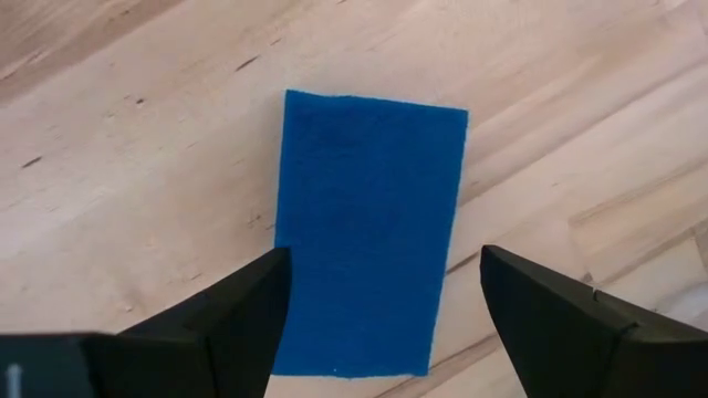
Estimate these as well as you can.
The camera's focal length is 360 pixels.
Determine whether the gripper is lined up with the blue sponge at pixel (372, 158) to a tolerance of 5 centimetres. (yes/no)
yes
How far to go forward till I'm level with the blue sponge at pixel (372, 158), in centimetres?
2.4 centimetres
